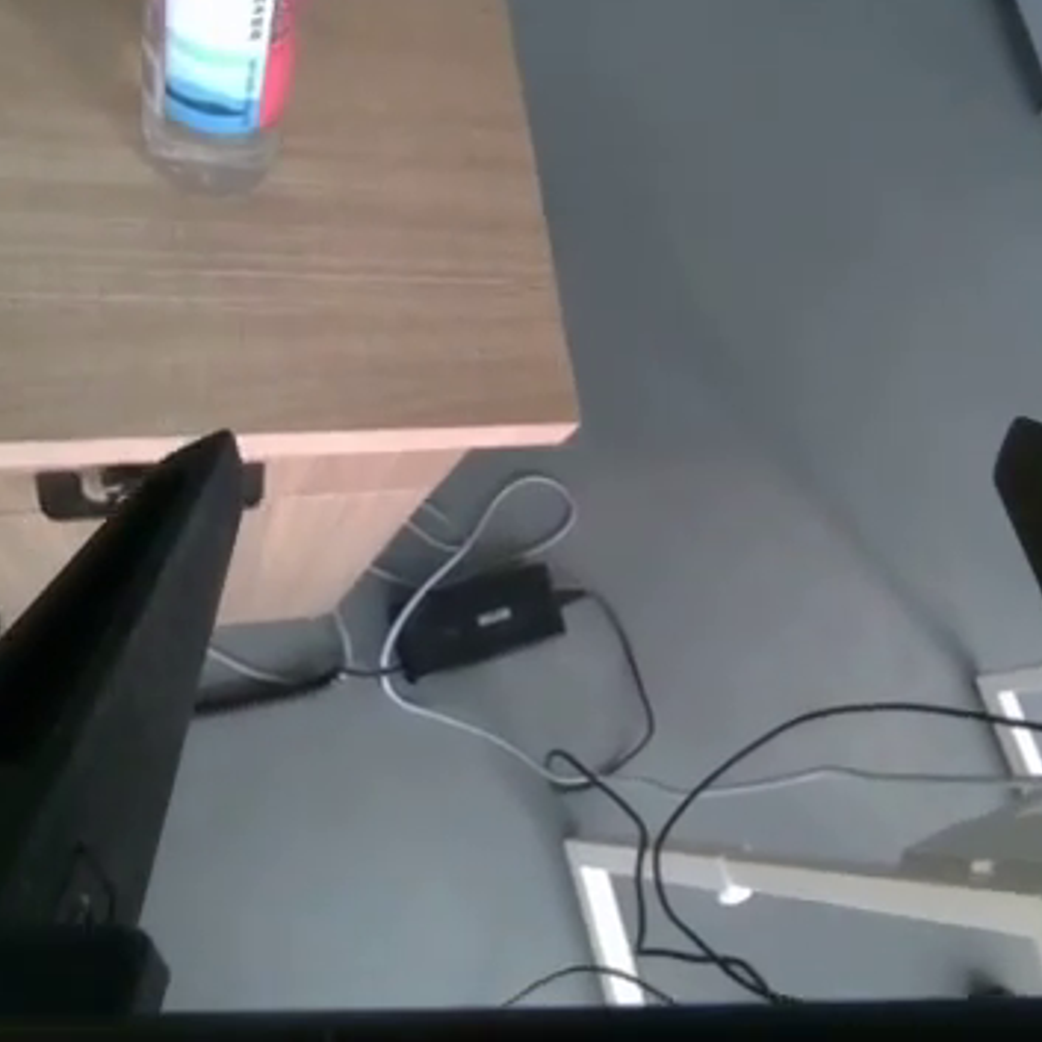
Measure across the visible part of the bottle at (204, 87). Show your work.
Real span ≈ 5.5 cm
Opposite edges: (146, 87), (287, 87)
Span in the image = 287 - 146 = 141 px
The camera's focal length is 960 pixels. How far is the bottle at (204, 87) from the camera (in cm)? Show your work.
Distance = focal length · real span / span in the image = 960 · 5.5 / 141 = 37.4 cm
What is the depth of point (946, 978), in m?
1.32
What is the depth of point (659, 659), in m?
1.30
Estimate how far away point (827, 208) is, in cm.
165.8
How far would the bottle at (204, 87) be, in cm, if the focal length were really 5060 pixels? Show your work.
Distance = focal length · real span / span in the image = 5060 · 5.5 / 141 = 197.4 cm
